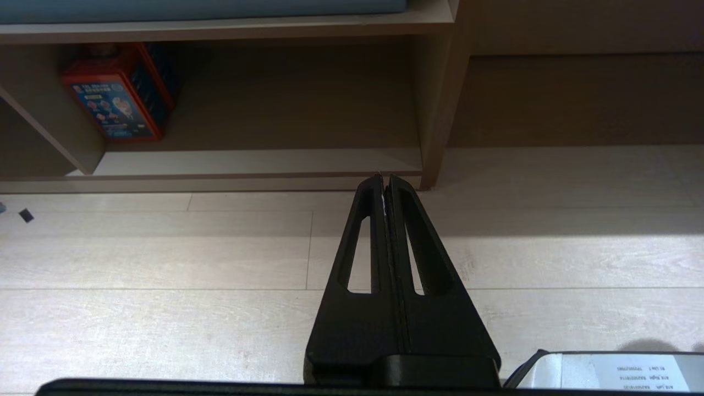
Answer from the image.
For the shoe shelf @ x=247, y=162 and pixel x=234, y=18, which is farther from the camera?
Farther: the shoe shelf @ x=247, y=162
